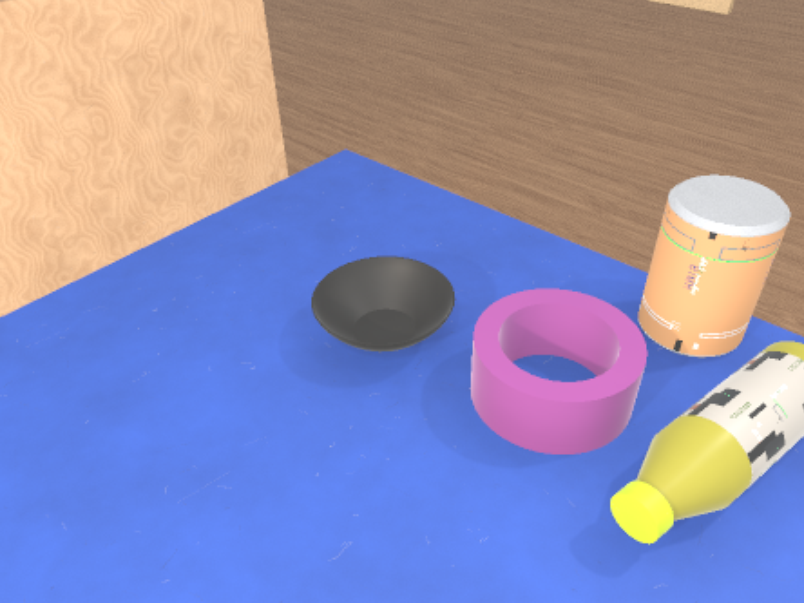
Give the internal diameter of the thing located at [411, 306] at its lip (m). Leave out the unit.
0.103
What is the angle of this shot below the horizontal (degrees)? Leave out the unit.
38
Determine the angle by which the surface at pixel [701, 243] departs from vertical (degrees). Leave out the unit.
0
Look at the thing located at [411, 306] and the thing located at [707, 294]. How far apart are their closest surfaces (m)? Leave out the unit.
0.140
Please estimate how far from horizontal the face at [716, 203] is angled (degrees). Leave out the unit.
0
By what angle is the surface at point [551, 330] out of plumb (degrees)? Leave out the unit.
0
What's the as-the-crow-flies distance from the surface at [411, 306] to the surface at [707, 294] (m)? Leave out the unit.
0.209
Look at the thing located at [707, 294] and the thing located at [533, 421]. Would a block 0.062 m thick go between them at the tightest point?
no
